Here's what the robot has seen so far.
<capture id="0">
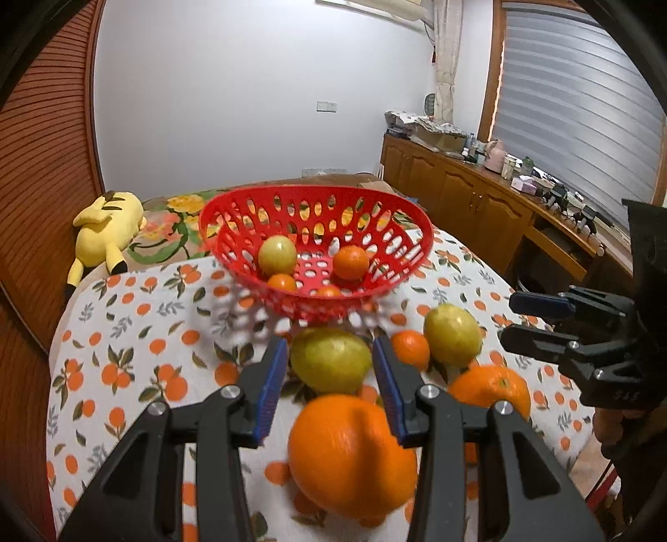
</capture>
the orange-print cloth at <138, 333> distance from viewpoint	0.227 m
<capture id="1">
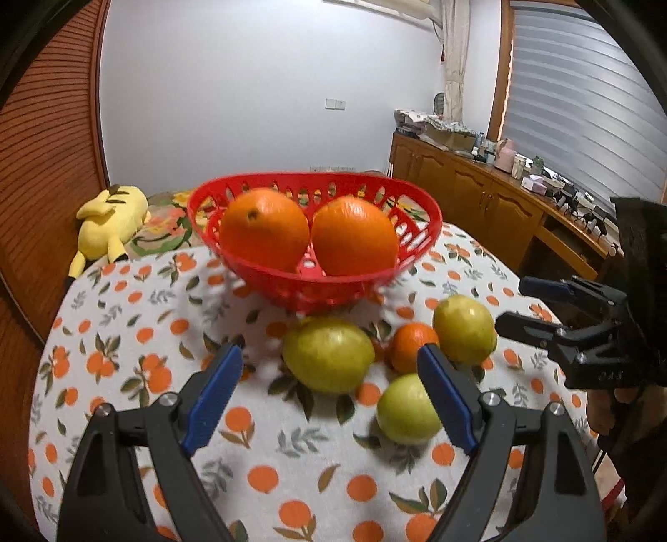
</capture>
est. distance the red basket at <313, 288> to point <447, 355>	0.136 m
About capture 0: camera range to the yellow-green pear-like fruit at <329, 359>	0.185 m
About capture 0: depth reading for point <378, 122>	2.020 m
